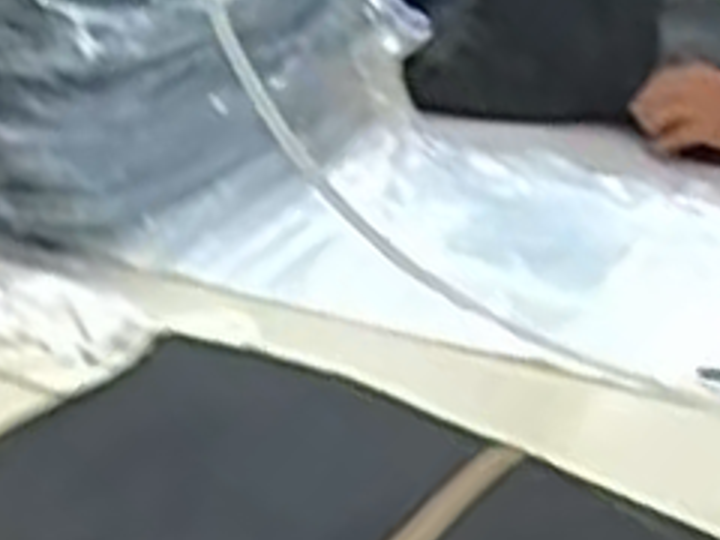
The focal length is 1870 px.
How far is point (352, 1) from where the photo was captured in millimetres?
1922

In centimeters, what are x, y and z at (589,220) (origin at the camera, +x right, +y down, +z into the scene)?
(21.1, -4.5, 173.4)

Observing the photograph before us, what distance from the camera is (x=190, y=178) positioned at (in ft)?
5.656

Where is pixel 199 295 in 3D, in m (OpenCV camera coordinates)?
(-0.133, 0.021, 1.540)

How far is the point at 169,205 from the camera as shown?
1.751 m

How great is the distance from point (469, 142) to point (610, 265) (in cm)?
37.3

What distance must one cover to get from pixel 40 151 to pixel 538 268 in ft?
1.459

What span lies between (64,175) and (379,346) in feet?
1.019

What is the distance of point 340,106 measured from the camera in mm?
1947

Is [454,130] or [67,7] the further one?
[454,130]

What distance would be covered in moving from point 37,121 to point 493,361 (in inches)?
16.83

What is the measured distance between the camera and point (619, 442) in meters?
1.366

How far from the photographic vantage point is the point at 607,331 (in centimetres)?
157.8

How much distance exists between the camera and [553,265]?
166.1 cm

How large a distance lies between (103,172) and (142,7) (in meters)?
0.141

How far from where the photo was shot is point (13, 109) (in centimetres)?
153.7

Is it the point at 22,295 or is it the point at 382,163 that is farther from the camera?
the point at 382,163

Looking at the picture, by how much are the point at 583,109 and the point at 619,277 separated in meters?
0.428

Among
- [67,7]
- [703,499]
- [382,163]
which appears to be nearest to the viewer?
[703,499]

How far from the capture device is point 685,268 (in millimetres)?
1675

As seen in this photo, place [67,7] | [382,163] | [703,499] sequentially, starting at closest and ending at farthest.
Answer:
1. [703,499]
2. [67,7]
3. [382,163]

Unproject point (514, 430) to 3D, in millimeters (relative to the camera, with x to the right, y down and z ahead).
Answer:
(117, 121, 1412)
